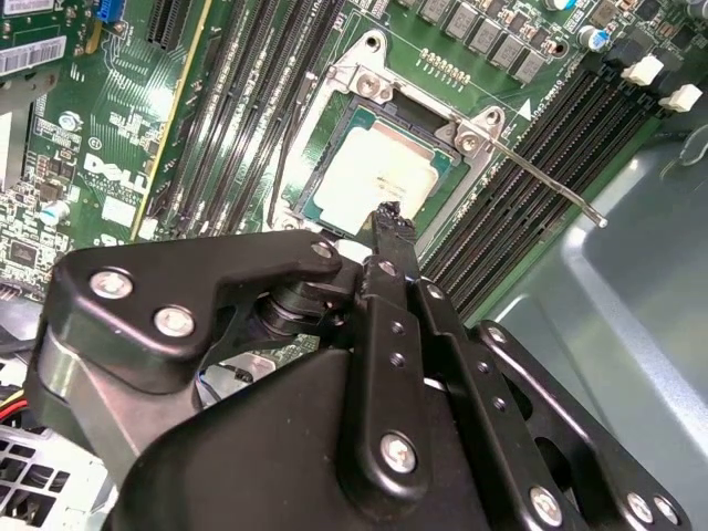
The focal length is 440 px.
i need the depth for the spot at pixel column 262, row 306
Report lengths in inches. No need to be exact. 4 in
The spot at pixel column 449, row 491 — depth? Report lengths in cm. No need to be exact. 7 cm
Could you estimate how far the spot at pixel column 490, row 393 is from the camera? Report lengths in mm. 88 mm
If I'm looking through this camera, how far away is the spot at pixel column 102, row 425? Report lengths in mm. 62 mm
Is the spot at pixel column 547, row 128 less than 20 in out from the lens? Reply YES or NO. YES
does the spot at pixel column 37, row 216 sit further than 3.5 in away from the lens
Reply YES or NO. YES
